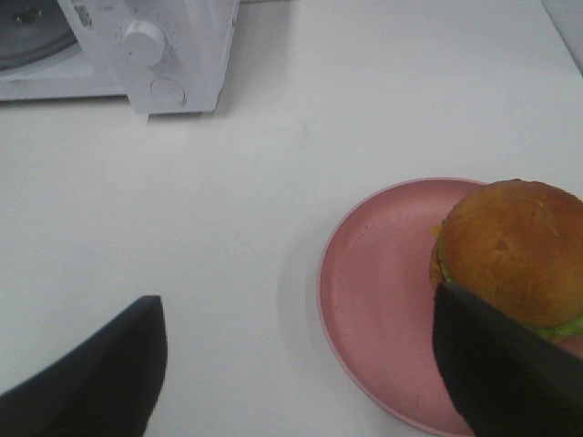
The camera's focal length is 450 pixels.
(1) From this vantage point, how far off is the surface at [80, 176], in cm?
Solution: 47.9 cm
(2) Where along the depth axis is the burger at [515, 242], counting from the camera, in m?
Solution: 0.276 m
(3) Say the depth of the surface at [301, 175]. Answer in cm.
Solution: 45.9 cm
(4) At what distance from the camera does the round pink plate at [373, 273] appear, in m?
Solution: 0.375 m
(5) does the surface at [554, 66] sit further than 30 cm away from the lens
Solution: yes
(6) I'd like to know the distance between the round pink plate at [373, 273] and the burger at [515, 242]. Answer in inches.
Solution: 4.9 in
